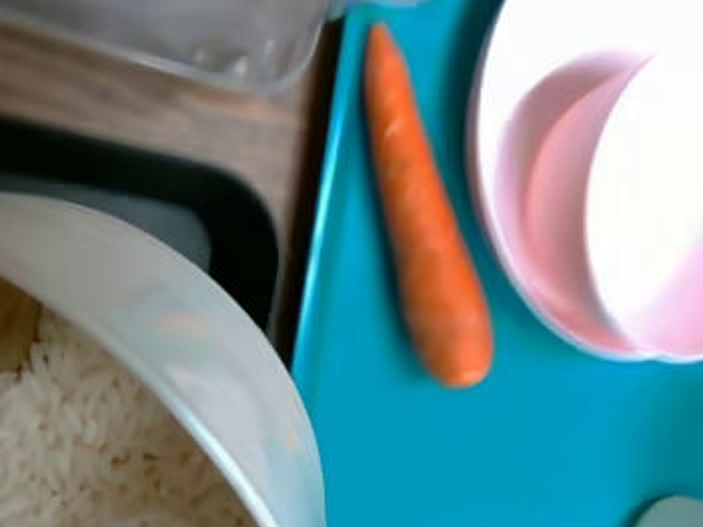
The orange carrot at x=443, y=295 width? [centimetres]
2.2 cm
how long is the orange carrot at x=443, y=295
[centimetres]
11.6 cm
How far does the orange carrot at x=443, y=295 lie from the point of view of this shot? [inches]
9.1 in
